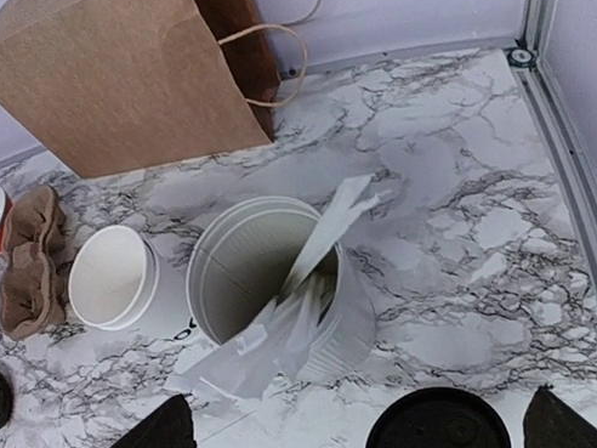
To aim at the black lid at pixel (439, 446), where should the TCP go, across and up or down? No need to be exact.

5 centimetres to the right; 13 centimetres down

